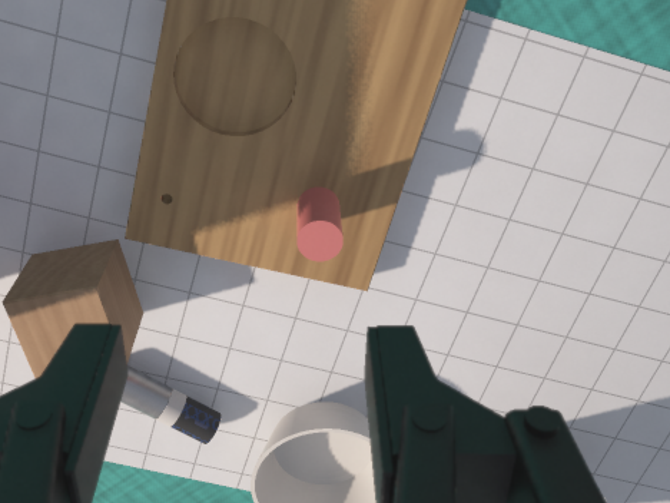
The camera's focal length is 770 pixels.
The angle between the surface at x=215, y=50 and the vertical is 90 degrees.
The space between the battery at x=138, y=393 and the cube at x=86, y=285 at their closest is 0.018 meters.
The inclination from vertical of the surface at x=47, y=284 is 0 degrees.
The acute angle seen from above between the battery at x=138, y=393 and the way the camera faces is 50 degrees.
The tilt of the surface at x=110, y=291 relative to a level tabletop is 90 degrees.
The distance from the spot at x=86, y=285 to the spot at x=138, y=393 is 0.067 meters.
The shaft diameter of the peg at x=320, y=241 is 0.015 meters.
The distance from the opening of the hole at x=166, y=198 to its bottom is 0.004 meters.
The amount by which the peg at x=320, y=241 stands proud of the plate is 0.026 meters.
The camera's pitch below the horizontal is 60 degrees.
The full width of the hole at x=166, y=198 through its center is 0.004 meters.
